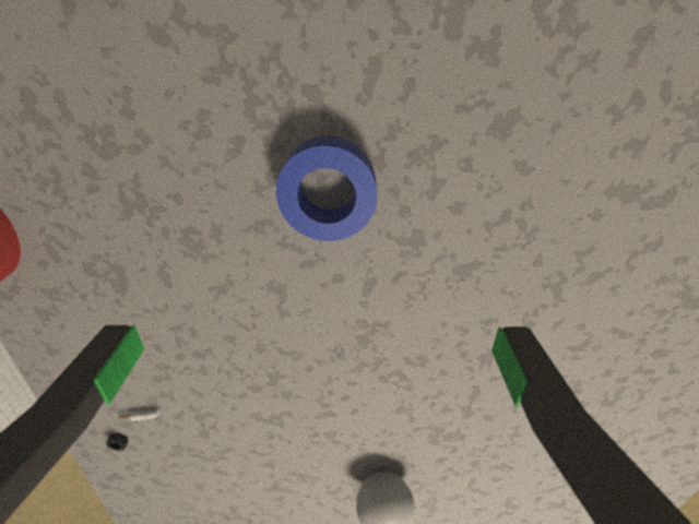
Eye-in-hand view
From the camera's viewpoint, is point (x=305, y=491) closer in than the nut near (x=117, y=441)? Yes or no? no
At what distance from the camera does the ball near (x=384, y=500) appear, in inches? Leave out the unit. 14
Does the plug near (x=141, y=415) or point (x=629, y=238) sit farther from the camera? plug near (x=141, y=415)
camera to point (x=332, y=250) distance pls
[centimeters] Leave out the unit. 24
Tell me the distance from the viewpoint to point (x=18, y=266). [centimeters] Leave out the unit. 26
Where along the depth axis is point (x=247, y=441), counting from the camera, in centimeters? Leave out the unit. 36
